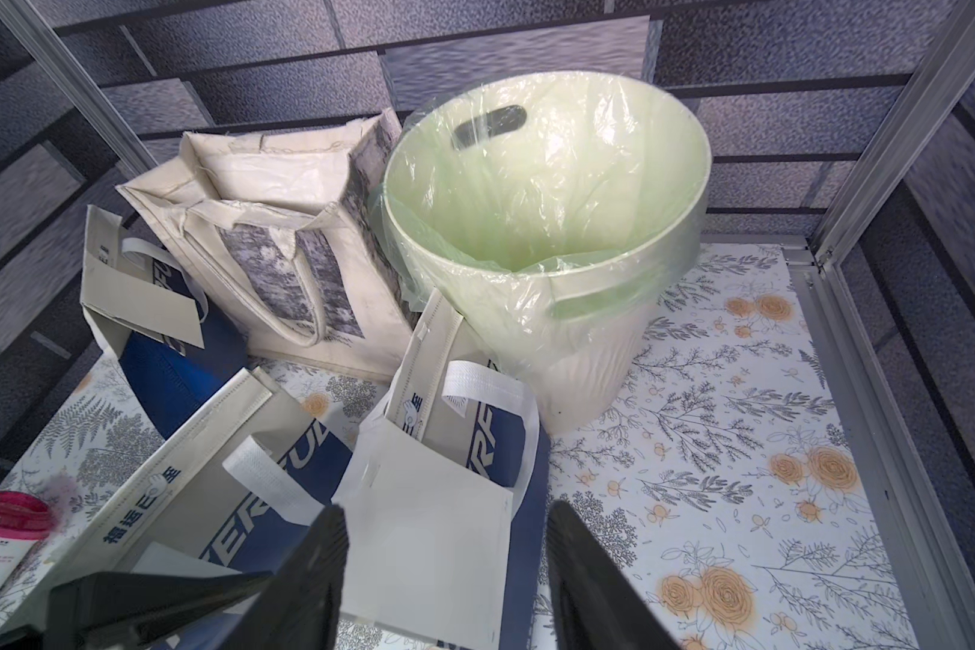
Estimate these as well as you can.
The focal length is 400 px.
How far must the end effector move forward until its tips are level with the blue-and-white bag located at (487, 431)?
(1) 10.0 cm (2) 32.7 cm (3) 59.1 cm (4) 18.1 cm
4
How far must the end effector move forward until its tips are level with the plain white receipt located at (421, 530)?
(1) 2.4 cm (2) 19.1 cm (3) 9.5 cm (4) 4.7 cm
3
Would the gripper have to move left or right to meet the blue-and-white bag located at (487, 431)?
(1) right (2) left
1
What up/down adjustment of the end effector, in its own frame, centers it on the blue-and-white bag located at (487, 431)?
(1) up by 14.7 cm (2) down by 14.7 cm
2
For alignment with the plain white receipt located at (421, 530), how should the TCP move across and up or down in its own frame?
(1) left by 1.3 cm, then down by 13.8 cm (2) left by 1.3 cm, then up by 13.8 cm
1
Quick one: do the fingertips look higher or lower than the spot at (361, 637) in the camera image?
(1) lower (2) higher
2
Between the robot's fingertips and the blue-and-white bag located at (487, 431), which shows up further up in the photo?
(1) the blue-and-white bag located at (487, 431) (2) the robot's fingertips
1
